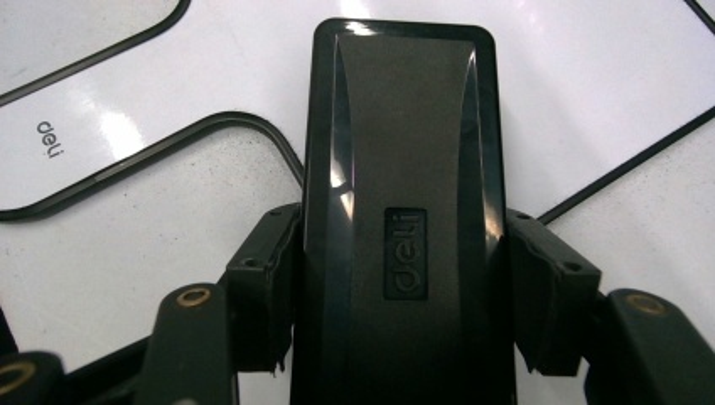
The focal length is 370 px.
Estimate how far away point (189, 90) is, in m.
0.122
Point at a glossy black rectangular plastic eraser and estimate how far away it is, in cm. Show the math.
Position in the image: (403, 309)
Opposite edges: (304, 212), (503, 212)
Apparent size = 503 - 304 = 199 px
Real size: about 4.3 cm
Depth = focal length * real size / apparent size = 370 * 4.3 / 199 = 8.0 cm
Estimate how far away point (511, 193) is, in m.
0.118
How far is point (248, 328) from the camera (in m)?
0.063
